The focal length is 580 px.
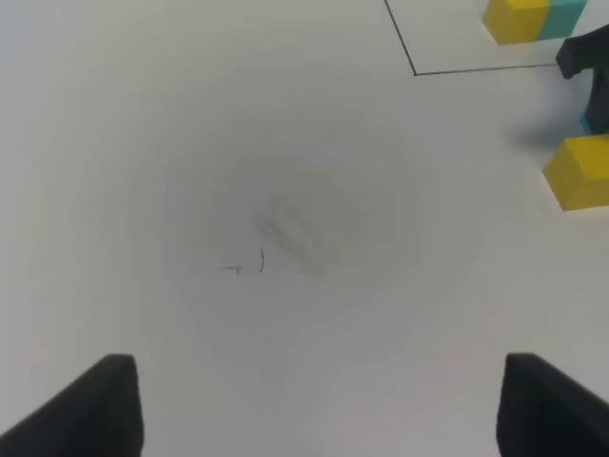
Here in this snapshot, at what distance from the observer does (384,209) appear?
0.431m

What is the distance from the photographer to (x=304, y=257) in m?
0.401

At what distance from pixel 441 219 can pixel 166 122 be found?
230 mm

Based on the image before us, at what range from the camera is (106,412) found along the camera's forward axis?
102 mm

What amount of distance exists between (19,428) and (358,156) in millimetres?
390

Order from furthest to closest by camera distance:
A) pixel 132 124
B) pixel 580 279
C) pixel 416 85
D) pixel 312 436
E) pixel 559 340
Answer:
1. pixel 416 85
2. pixel 132 124
3. pixel 580 279
4. pixel 559 340
5. pixel 312 436

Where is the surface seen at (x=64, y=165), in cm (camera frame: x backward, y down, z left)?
(-43.5, -5.0, 18.3)

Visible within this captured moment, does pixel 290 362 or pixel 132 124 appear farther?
pixel 132 124

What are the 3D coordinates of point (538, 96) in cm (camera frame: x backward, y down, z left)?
(-51.4, -12.0, -20.2)

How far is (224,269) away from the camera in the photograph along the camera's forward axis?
0.392m

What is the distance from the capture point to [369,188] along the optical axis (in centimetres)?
44.2

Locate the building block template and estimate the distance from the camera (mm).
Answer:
(533,19), 540 mm

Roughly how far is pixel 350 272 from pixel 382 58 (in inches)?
9.16

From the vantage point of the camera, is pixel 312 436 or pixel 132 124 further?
pixel 132 124

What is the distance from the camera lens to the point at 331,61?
524 mm

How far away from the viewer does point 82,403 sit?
9.7cm

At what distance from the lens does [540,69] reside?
1.754ft

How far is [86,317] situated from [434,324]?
0.222 m
